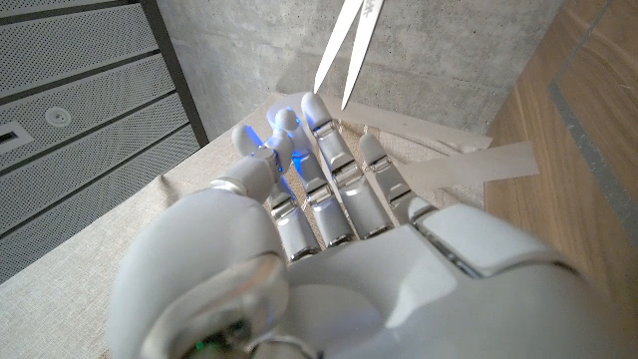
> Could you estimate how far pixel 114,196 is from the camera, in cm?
roughly 117.0 centimeters
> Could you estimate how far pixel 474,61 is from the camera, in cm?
roughly 66.5 centimeters
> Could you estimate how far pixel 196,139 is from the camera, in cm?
roughly 150.1 centimeters
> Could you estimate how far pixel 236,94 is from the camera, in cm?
roughly 119.3 centimeters
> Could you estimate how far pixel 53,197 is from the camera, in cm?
roughly 96.7 centimeters
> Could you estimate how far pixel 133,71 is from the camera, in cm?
roughly 108.9 centimeters
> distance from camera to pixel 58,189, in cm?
roughly 97.3 centimeters
